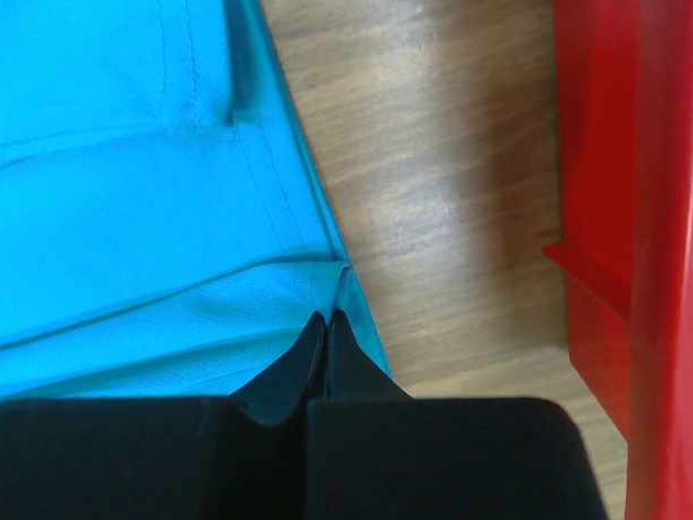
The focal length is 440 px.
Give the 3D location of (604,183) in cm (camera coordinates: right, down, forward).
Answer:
(6.6, -2.0, 11.2)

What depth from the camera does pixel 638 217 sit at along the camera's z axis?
0.264 ft

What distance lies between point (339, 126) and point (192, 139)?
0.045 m

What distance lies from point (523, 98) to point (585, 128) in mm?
26

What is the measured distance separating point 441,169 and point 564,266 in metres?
0.048

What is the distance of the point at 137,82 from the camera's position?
0.394 ft

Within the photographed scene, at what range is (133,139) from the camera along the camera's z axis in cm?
13.2

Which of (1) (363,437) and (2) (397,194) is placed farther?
(2) (397,194)

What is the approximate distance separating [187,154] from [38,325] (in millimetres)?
85

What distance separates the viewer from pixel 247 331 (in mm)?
157

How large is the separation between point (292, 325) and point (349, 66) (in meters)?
0.087

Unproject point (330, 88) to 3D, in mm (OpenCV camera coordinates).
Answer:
(-5, -51, 132)

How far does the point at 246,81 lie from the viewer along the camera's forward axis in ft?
0.417

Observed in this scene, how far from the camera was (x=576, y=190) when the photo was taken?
0.436 feet

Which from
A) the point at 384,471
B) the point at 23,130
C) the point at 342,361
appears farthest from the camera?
the point at 23,130

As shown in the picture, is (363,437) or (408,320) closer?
(363,437)

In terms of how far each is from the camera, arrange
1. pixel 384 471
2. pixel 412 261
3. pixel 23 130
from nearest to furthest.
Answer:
pixel 384 471, pixel 23 130, pixel 412 261

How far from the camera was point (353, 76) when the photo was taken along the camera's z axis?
0.131 metres

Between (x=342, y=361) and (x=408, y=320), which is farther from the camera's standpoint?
(x=408, y=320)

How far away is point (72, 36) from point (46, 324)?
0.318 ft

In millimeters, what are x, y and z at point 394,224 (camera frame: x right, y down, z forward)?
(16, -12, 150)

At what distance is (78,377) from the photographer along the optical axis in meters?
0.163

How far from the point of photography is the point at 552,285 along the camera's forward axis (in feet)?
0.537
